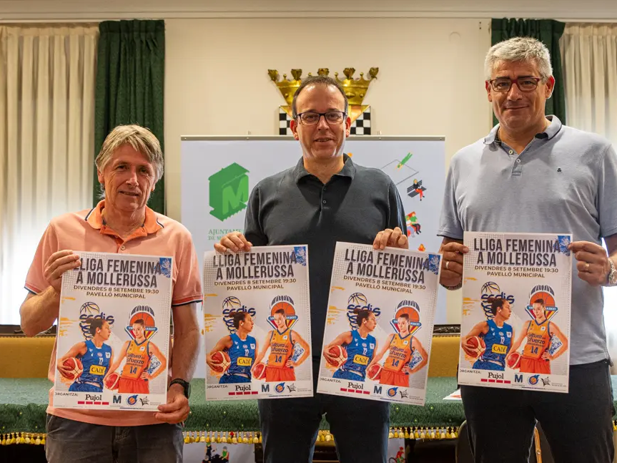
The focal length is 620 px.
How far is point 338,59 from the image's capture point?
5.16 meters

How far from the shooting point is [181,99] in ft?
17.1

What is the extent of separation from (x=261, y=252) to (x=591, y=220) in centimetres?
104

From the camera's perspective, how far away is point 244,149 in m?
4.60

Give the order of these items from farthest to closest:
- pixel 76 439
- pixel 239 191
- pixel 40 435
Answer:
pixel 239 191
pixel 40 435
pixel 76 439

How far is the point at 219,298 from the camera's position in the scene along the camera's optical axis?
198 cm

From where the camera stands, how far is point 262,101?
5174 mm

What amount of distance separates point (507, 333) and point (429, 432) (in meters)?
1.29

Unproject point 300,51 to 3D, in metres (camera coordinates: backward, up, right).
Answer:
(-5.17, 1.51, -0.07)

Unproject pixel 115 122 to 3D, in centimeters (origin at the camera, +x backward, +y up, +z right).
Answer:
(-506, 89, -157)

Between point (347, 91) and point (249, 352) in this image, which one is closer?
point (249, 352)

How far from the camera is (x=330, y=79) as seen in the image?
2.16 metres

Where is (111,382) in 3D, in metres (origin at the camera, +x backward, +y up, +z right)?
(-1.82, -0.44, -0.58)

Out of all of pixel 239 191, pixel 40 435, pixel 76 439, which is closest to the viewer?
pixel 76 439

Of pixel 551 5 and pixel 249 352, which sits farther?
pixel 551 5

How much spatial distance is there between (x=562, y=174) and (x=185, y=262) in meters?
1.23

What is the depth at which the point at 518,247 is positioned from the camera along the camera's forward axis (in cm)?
184

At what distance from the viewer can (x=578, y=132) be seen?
197cm

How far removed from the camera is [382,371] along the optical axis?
1898 millimetres

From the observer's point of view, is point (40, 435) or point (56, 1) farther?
point (56, 1)

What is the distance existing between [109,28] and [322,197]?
3.77 meters

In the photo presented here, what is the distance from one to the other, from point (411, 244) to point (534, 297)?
268 cm

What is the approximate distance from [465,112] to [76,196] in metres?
3.32
